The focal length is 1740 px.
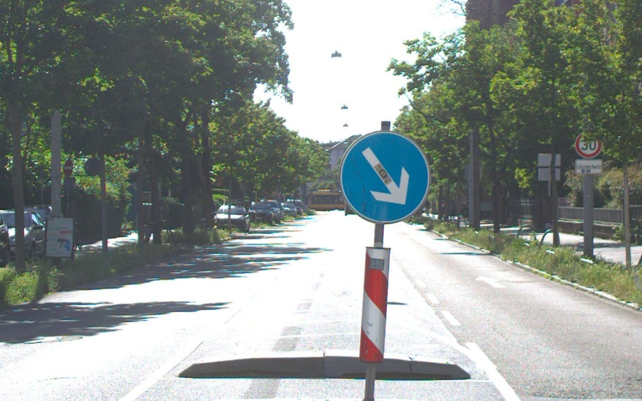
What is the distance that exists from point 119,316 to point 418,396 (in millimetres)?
11175

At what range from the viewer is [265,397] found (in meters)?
13.5

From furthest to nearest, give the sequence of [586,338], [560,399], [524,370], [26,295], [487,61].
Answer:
[487,61], [26,295], [586,338], [524,370], [560,399]

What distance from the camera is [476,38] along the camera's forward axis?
65.3 meters

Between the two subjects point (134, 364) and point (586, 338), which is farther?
point (586, 338)

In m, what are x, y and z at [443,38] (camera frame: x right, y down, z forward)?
(4.57, -5.97, 64.91)

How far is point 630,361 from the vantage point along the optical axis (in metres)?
17.6

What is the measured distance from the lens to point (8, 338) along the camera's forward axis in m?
20.8

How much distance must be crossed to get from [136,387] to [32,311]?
1252cm

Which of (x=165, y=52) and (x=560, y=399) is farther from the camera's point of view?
(x=165, y=52)

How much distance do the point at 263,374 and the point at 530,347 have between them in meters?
4.75

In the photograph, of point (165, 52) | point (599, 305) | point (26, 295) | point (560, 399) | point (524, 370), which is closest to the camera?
point (560, 399)

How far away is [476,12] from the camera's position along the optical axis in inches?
2893

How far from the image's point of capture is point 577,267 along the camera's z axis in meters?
37.3

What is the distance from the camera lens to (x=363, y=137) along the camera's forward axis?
1167cm

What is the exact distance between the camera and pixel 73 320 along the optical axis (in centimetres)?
2354

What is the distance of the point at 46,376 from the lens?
616 inches

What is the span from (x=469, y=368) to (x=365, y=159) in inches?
171

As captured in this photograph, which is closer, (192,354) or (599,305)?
(192,354)

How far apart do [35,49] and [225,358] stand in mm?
17161

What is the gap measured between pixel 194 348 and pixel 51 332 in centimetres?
355

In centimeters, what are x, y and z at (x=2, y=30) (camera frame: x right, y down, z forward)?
(-562, -298, 3071)

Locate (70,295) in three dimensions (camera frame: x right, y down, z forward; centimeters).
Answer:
(-447, 169, 3110)
